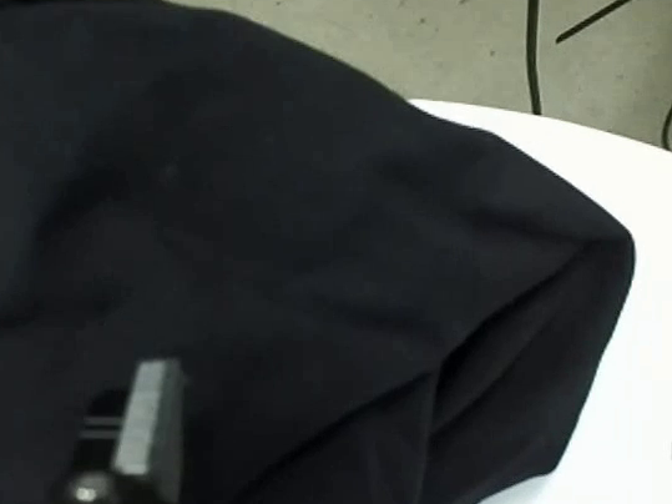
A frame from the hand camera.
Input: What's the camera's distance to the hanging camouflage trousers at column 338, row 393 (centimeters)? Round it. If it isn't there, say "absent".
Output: absent
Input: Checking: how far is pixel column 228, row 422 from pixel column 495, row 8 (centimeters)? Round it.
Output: ~120 centimeters.
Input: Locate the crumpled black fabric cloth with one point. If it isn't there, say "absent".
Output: column 115, row 205
